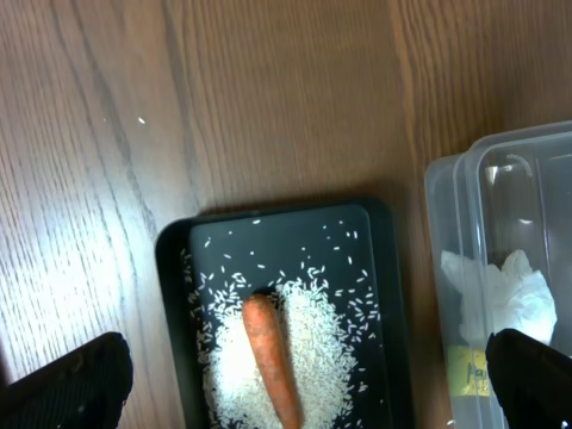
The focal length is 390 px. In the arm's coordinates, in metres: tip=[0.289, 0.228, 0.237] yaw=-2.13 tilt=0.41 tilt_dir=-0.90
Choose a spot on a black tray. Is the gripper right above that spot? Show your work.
Black tray: at (271, 232)
Spot straight below the gripper: (265, 233)
Offset right in the picture ≈ 0.005 m
Offset up in the picture ≈ 0.000 m
Picture right, in the arm's axes = (cos(yaw), sin(yaw)) = (cos(-2.13), sin(-2.13)) = (-0.531, -0.848)
Picture up, in the arm's axes = (-sin(yaw), cos(yaw)) = (0.848, -0.531)
Move = offset right · picture right + offset up · picture up = 0.005 · (-0.531, -0.848) + 0.000 · (0.848, -0.531) = (-0.003, -0.004) m
Goal = tip + move = (0.289, 0.228) + (-0.003, -0.004) = (0.286, 0.224) m
Distance to move = √((-0.003)² + (-0.004)²) = 0.005 m
Lined up (within 0.02 m)? 0.005 < 0.02, so yes
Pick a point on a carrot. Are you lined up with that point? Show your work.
Carrot: at (262, 328)
Spot straight below the gripper: (265, 233)
Offset right in the picture ≈ -0.003 m
Offset up in the picture ≈ -0.076 m
Picture right, in the arm's axes = (cos(yaw), sin(yaw)) = (cos(-2.13), sin(-2.13)) = (-0.531, -0.848)
Picture up, in the arm's axes = (-sin(yaw), cos(yaw)) = (0.848, -0.531)
Move = offset right · picture right + offset up · picture up = -0.003 · (-0.531, -0.848) + (-0.076) · (0.848, -0.531) = (-0.063, 0.043) m
Goal = tip + move = (0.289, 0.228) + (-0.063, 0.043) = (0.226, 0.271) m
Distance to move = √((-0.063)² + 0.043²) = 0.076 m
Lined up (within 0.02 m)? 0.076 ≥ 0.02, so no
